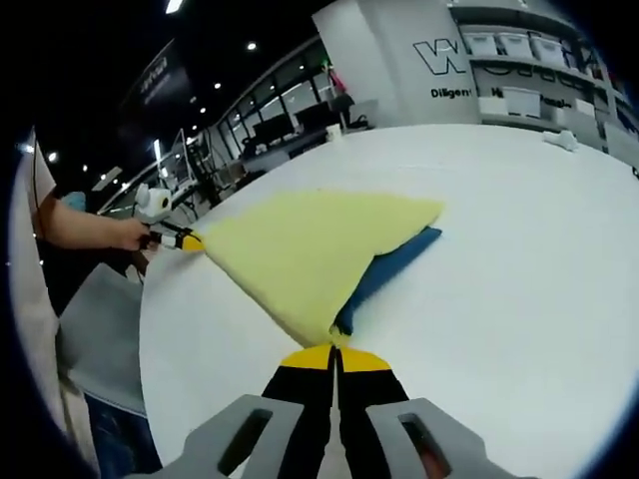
What depth would a depth sensor at the camera report for point column 291, row 122? (in centimetres)
Answer: About 273 cm.
How much farther from the viewer is point column 278, row 184 than point column 343, row 331? (in centimetres)
Answer: About 45 cm.
What distance separates point column 288, row 336 from the camera? (in centimetres)
Answer: About 16 cm.
Measured from the camera, is point column 266, row 172 farther than point column 376, row 126?
Answer: Yes.
Tell me how far into the scene point column 263, row 124 sits, measured from the camera. (in centimetres)
Answer: About 247 cm.
